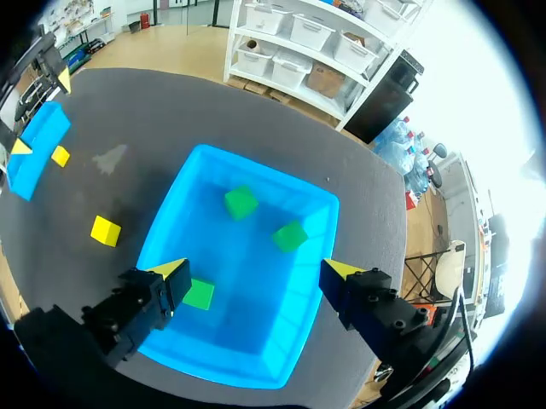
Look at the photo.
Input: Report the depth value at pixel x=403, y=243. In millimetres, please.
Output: Pixel x=403, y=243 sits about 279 mm away.
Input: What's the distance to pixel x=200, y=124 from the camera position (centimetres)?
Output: Somewhere near 27.5 cm.
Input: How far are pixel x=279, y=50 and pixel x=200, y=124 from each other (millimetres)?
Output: That's roughly 1347 mm.
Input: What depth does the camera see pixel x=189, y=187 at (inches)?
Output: Looks like 7.7 in.
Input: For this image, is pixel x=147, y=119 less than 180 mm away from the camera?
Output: nope
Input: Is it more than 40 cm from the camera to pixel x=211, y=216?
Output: nope
